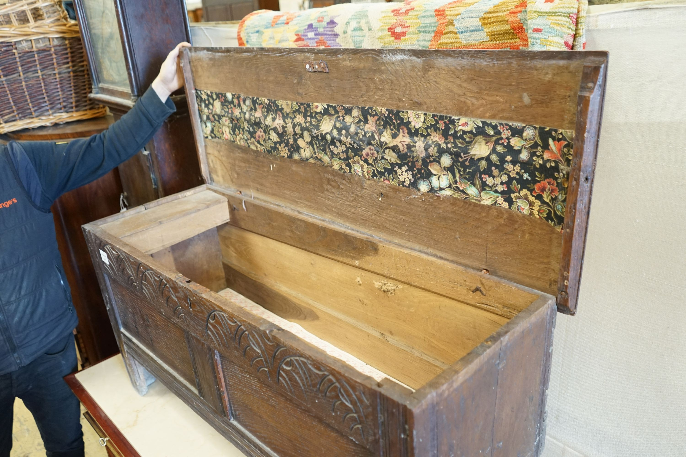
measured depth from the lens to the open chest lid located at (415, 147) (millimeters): 1817
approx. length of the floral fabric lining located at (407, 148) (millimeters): 920
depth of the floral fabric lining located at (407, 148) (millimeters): 1836
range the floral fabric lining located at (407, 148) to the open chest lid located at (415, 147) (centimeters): 2.5
